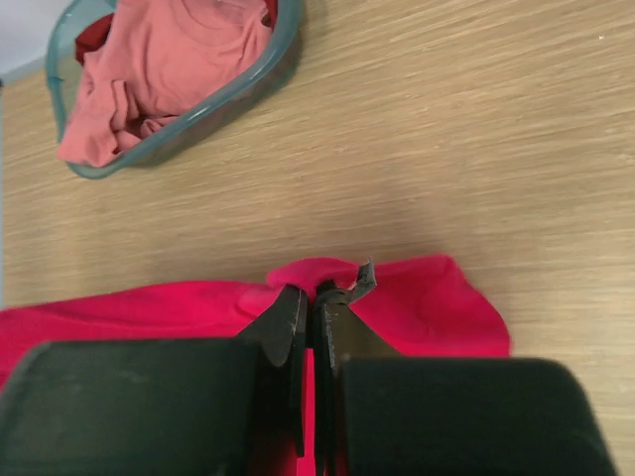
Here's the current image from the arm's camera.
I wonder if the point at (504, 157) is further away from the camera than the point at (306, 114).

no

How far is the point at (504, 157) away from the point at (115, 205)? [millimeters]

522

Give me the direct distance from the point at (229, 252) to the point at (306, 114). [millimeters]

190

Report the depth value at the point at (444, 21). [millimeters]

389

